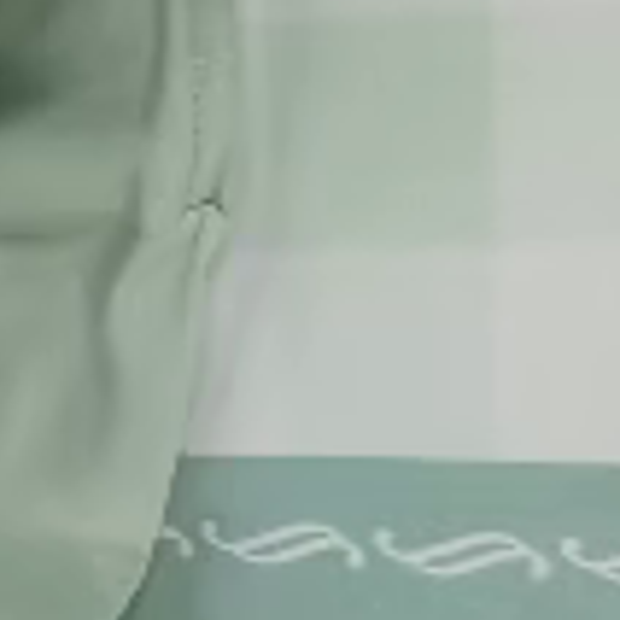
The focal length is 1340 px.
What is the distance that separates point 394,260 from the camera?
0.836 feet

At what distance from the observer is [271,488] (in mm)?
270

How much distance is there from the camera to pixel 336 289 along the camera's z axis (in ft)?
0.85

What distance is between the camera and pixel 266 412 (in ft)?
0.87

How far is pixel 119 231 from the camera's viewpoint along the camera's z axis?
0.26 metres

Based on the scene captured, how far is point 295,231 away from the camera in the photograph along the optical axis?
10.11 inches

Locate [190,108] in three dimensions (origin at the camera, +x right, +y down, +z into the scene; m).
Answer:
(-0.022, -0.037, 0.255)

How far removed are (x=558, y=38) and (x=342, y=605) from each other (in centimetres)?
11.5

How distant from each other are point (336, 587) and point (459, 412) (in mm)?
45

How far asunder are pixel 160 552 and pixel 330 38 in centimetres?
10.8

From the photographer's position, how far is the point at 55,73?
256 mm

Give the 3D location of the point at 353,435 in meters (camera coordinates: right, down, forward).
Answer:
(0.009, 0.024, 0.264)

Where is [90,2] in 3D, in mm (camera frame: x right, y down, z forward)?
(-40, -56, 252)

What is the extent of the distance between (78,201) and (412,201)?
64mm

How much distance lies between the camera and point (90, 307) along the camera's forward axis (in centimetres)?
26.8

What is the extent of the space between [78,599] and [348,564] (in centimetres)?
6.0

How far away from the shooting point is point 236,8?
0.25 meters

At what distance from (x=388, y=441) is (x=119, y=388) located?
5.5 cm
